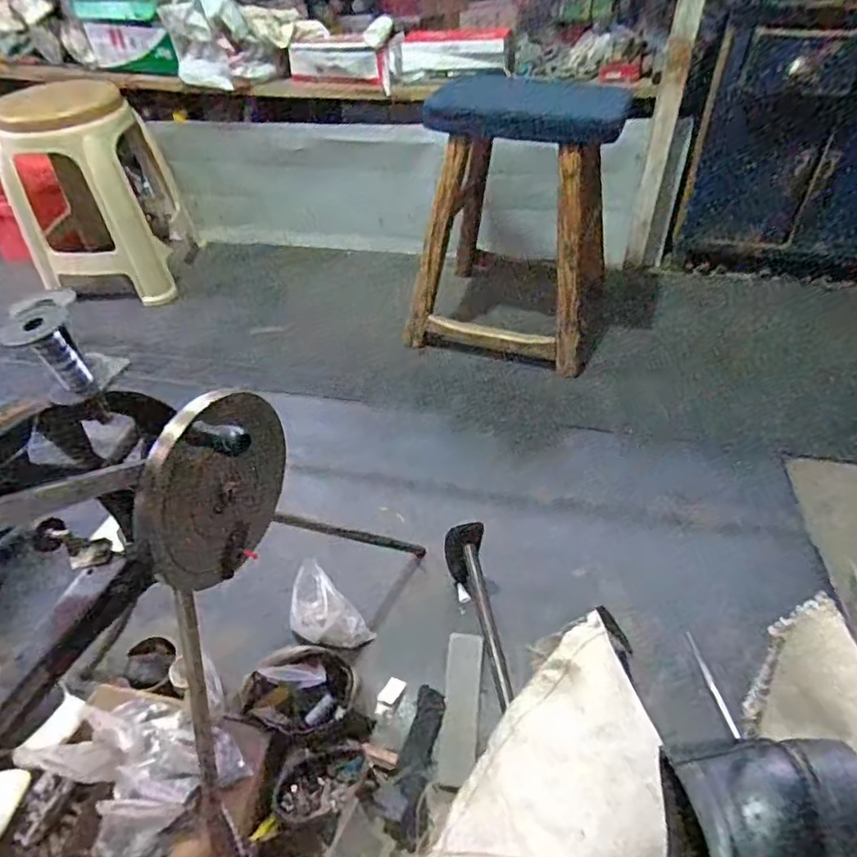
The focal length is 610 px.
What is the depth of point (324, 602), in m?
0.834
